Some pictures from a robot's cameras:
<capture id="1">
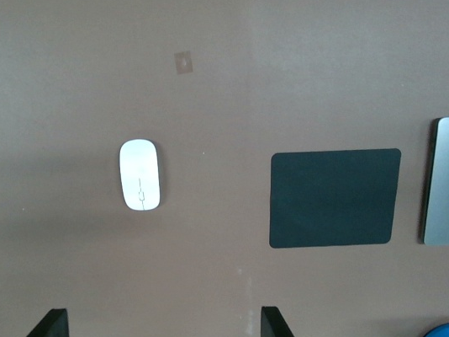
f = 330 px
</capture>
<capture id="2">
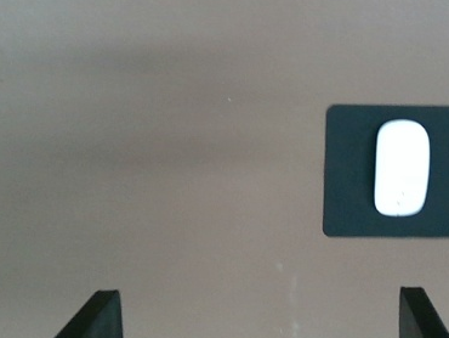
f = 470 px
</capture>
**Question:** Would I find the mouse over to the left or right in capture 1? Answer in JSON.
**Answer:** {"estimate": "left"}

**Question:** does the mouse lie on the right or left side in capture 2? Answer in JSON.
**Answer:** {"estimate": "right"}

